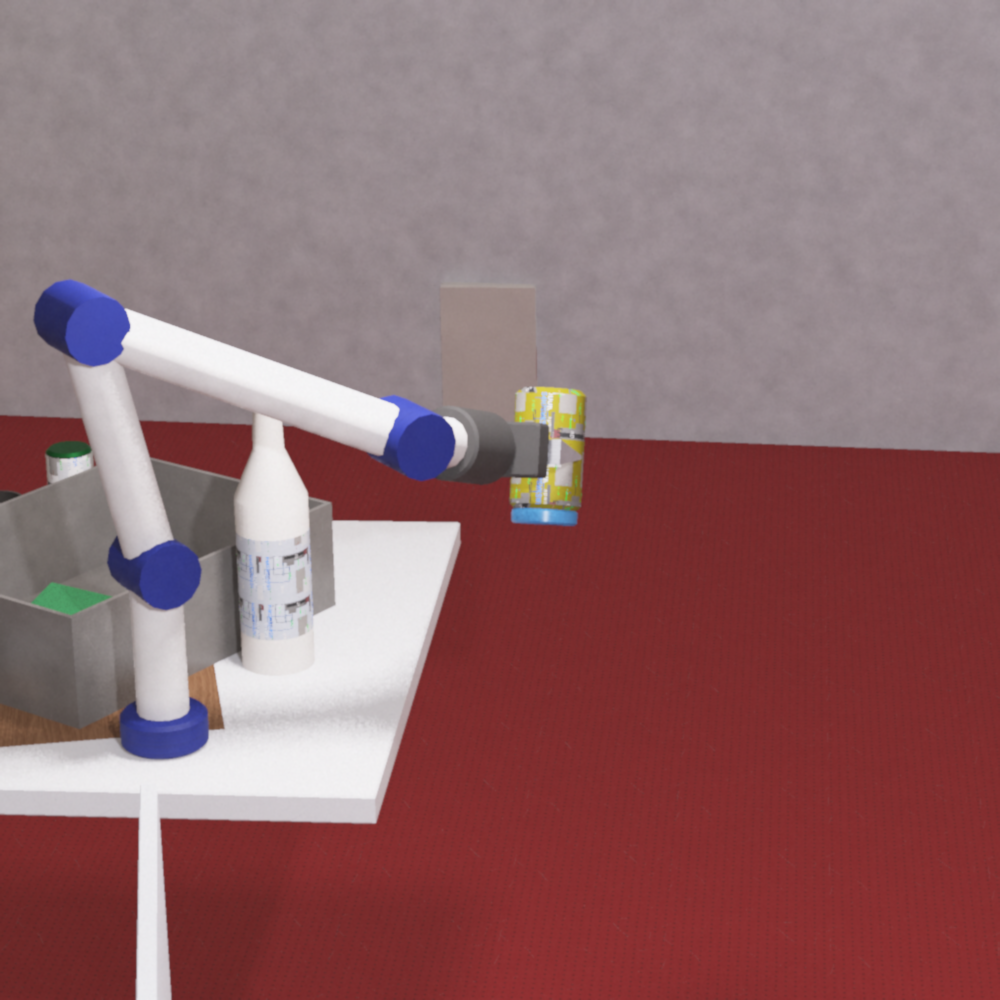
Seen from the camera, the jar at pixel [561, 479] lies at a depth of 3.11 m.
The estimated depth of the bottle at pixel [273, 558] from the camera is 3.09 m.
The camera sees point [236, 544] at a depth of 3.12 m.
